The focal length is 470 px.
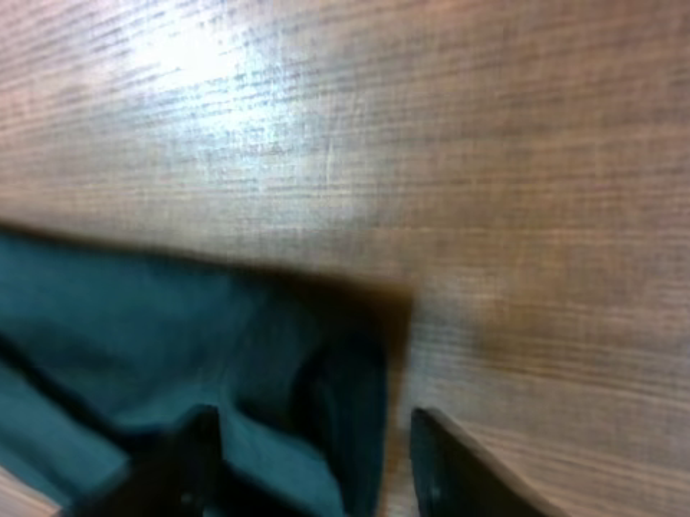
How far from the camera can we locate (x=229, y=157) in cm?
11.7

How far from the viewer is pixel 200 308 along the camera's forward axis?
0.134m

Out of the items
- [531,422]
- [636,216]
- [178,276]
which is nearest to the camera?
[636,216]

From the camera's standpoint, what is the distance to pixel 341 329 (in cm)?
11.0

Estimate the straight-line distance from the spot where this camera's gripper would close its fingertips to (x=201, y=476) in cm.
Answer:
2.3

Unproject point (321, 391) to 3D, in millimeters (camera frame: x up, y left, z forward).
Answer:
(-32, 6, 111)

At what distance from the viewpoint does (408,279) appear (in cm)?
10.8

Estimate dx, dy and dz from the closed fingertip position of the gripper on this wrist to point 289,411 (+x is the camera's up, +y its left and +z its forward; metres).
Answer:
(-0.003, 0.007, 0.018)

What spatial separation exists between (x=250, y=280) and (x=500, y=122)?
0.074 meters

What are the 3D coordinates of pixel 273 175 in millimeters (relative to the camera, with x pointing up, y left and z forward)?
(20, 18, 113)

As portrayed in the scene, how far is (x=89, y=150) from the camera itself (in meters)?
0.138

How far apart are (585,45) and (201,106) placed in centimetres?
8.4

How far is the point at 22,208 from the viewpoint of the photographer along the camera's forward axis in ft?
0.534

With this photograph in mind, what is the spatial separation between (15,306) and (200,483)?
146 mm

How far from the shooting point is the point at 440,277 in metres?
0.104

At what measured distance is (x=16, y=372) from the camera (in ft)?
0.625

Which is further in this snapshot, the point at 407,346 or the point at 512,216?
the point at 407,346

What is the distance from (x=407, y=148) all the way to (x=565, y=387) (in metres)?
0.060

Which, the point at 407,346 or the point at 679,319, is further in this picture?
the point at 407,346

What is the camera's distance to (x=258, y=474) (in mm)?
137

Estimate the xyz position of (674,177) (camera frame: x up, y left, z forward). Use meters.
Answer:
(0.014, -0.055, 0.081)

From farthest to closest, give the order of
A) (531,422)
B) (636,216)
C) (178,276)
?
(178,276), (531,422), (636,216)

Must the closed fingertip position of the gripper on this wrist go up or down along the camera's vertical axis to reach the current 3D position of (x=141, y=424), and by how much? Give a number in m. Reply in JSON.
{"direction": "down", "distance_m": 0.025}

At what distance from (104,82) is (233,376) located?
0.090m

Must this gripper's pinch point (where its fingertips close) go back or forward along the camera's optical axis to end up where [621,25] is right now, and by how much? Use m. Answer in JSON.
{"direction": "back", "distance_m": 0.018}

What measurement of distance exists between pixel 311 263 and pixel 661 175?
73 mm

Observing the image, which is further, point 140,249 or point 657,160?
point 140,249
